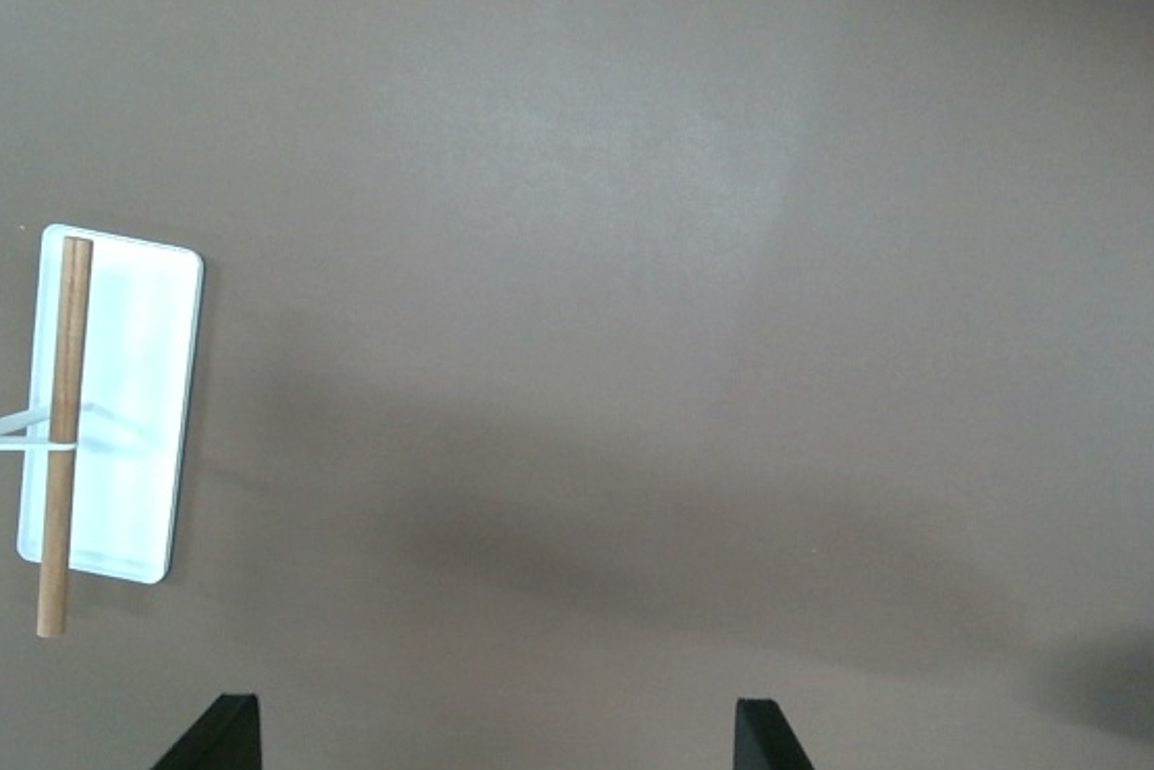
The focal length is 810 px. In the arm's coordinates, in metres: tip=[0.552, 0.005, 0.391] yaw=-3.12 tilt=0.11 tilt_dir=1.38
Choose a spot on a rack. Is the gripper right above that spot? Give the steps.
Rack: at (71, 426)
Spot straight below the gripper: (550, 390)
Offset right in the image ≈ -0.265 m
Offset up in the image ≈ 0.003 m
Image right, in the arm's axes = (cos(yaw), sin(yaw)) = (cos(-3.12), sin(-3.12)) = (-1.000, -0.022)
Image up, in the arm's axes = (-sin(yaw), cos(yaw)) = (0.022, -1.000)
Move = offset right * image right + offset up * image up = -0.265 * (-1.000, -0.022) + 0.003 * (0.022, -1.000) = (0.265, 0.003) m
Target = tip + move = (0.552, 0.005) + (0.265, 0.003) = (0.817, 0.008) m
Length of the move = sqrt(0.265^2 + 0.003^2) = 0.265 m
Lined up (within 0.02 m)? 0.265 >= 0.02, so no
